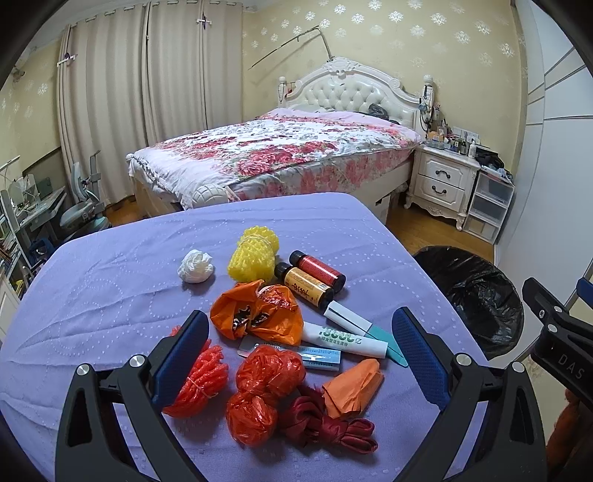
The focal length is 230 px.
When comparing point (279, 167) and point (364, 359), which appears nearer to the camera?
point (364, 359)

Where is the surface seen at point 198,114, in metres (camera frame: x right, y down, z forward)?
(-1.290, -1.716, 2.324)

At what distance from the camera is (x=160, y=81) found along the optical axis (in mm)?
1709

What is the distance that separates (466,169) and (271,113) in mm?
2041

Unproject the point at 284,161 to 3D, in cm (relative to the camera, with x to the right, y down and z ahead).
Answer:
(-5.0, -28.8, 71.1)

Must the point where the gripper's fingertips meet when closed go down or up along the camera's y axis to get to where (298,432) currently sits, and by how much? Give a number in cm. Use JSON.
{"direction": "down", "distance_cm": 8.3}

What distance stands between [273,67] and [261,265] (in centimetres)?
329.9

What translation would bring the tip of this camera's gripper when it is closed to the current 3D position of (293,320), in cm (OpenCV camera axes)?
(-0.5, 2.7, 6.0)

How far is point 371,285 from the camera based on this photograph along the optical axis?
0.248 m

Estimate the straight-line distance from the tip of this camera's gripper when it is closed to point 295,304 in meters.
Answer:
0.061

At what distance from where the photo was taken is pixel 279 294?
201mm

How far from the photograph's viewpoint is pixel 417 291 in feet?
0.763

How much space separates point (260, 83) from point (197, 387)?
3.569 m

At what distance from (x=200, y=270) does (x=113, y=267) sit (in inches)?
7.51

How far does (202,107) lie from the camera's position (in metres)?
2.304

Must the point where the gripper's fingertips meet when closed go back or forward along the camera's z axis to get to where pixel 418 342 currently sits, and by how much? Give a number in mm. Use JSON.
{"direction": "back", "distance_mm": 50}

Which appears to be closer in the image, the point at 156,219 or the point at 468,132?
the point at 156,219

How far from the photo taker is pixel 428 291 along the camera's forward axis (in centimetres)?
23.0

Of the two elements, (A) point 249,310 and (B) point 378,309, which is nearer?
(A) point 249,310

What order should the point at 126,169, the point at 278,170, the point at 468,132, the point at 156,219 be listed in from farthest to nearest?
the point at 126,169 > the point at 468,132 > the point at 278,170 > the point at 156,219

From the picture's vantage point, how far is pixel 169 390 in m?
0.061

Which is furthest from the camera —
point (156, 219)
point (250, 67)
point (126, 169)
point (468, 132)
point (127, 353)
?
point (250, 67)

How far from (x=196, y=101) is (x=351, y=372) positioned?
10.279ft

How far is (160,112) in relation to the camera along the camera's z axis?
1.928 metres

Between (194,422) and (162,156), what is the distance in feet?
3.739

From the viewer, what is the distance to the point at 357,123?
1.550m

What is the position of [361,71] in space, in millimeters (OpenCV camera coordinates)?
(607, -1759, 1686)
